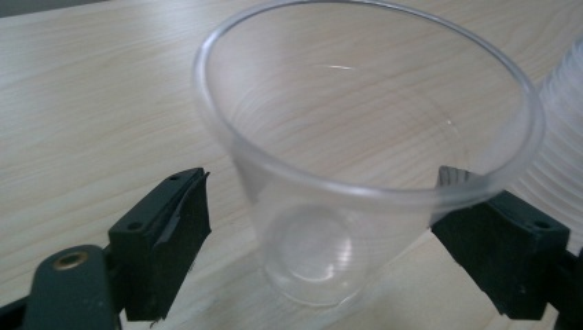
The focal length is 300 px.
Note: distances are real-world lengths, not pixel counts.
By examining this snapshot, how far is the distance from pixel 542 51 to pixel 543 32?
1.74 inches

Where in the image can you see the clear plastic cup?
(358, 186)

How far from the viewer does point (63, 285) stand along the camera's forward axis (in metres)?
0.05

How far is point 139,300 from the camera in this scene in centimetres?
6.6

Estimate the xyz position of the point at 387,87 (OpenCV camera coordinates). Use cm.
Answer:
(7.1, -5.7, 21.8)

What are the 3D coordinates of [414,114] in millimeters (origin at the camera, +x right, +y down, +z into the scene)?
(84, -33, 200)

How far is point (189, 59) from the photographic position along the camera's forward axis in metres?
0.23

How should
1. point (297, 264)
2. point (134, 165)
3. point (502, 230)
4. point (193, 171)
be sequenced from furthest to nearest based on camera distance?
point (134, 165), point (297, 264), point (193, 171), point (502, 230)

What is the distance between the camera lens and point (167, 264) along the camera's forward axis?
0.228 ft

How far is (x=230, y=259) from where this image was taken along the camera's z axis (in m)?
0.13

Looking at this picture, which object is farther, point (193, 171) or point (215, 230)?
point (215, 230)

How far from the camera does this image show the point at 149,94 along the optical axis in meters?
0.20

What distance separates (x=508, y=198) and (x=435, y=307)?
69 millimetres

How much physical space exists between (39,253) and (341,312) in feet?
0.42

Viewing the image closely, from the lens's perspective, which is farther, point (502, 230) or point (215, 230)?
point (215, 230)

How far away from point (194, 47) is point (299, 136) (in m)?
0.13

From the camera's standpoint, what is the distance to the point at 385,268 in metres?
0.13

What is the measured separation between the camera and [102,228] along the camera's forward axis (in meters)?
0.14
